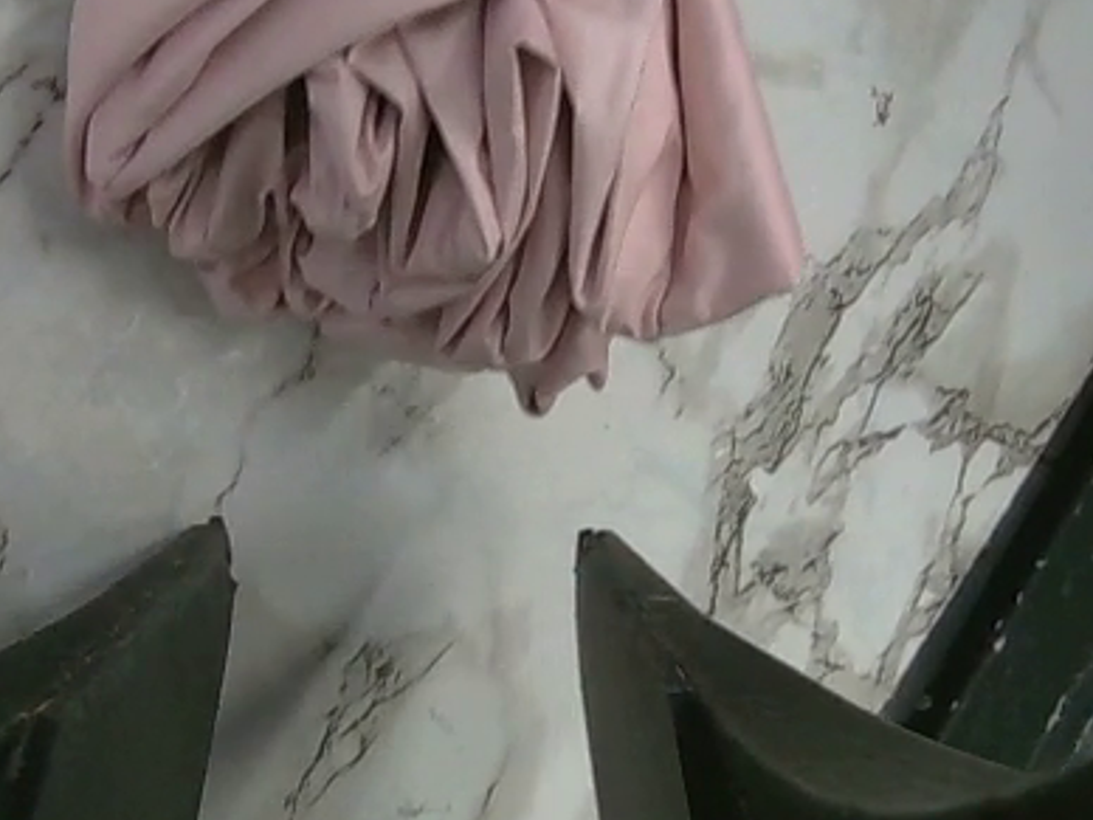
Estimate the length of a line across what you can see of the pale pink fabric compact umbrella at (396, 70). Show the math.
True span: about 6.8 cm
Opposite edges: (71, 70), (750, 70)
Span in the image = 750 - 71 = 679 px
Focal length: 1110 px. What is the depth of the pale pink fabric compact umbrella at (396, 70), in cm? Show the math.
Distance = focal length * true span / span in the image = 1110 * 6.8 / 679 = 11.1 cm
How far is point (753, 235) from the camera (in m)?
0.112
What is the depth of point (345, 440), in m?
0.164
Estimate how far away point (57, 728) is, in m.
0.082
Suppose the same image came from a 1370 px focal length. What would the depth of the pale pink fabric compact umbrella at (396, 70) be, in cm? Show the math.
Distance = focal length * true span / span in the image = 1370 * 6.8 / 679 = 13.7 cm
